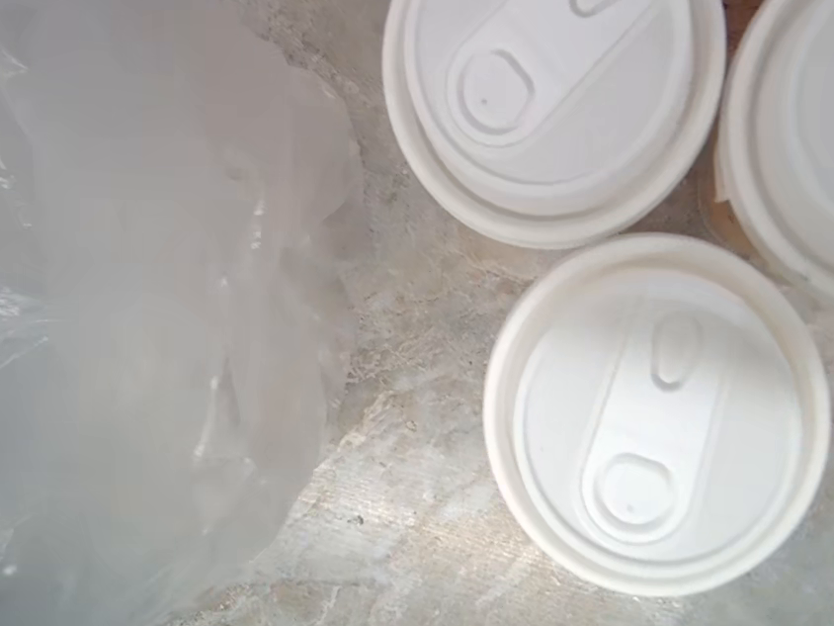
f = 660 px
For this image, determine the depth of the white lid at 655,406.

It's 6.4 inches away.

will need to grip the white lid at 655,406, how wide is it

3.5 inches wide.

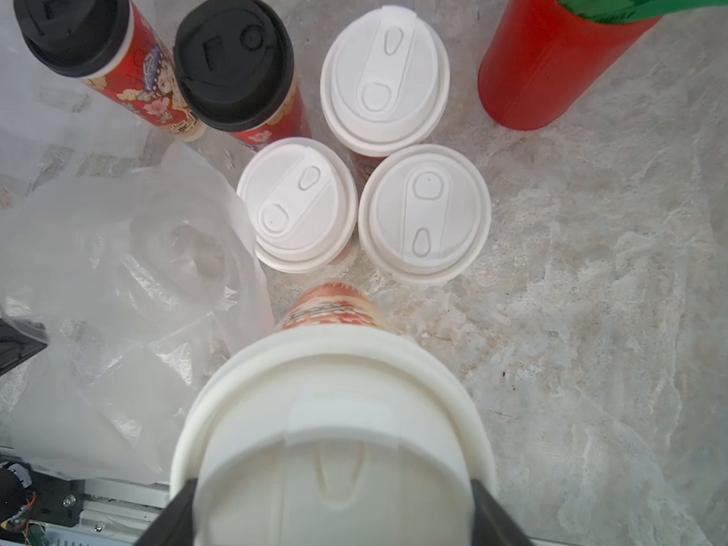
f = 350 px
For this image, determine the depth of the white-lidded cup at 296,190.

It's 9.6 inches away.

